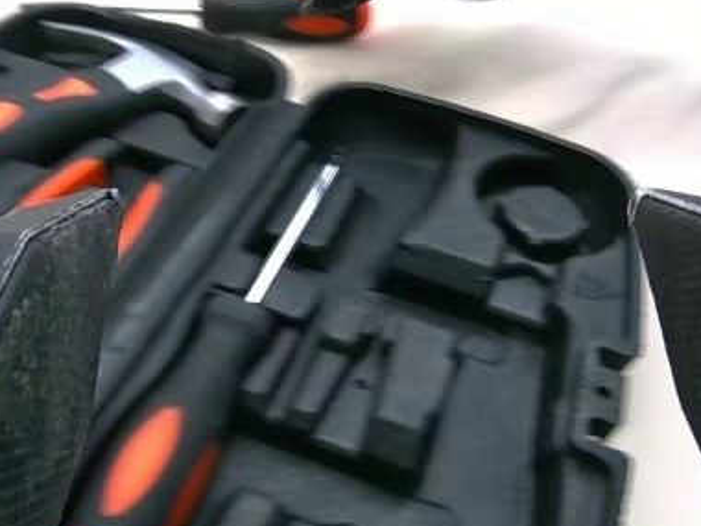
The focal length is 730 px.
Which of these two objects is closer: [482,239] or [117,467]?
[117,467]

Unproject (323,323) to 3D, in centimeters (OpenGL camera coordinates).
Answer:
(-0.8, -1.9, -23.0)

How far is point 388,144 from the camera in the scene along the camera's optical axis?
1.011 feet

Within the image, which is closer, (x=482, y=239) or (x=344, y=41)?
(x=482, y=239)

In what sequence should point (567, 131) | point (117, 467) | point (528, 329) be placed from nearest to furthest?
point (117, 467) < point (528, 329) < point (567, 131)

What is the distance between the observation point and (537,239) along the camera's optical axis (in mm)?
268

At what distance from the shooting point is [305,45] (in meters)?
0.383

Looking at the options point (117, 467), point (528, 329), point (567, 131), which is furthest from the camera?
point (567, 131)

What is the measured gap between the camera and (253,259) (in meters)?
0.242

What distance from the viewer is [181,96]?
286 mm

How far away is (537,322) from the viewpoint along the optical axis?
0.812 ft

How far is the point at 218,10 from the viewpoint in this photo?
1.206 ft

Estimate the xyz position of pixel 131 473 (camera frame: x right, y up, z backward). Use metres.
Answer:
(-0.053, -0.051, -0.176)

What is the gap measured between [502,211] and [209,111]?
0.120 meters

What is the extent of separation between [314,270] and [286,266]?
20 mm

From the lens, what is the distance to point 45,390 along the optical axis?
72 millimetres

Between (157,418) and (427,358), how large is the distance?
80 mm

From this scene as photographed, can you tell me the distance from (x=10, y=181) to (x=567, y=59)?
12.06 inches

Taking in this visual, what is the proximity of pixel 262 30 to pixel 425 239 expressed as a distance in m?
0.177

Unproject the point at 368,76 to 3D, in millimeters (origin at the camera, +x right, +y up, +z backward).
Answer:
(9, 94, -370)

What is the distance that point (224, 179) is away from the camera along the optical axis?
260 millimetres

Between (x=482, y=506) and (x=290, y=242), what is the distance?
4.21 inches
